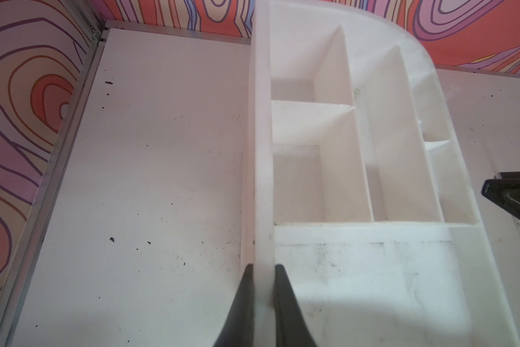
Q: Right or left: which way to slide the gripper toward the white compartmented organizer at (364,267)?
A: right
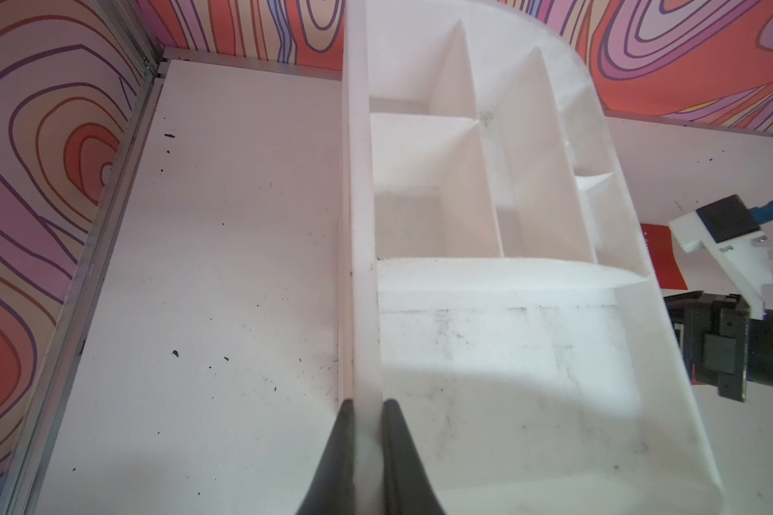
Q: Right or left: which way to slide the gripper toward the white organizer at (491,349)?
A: right
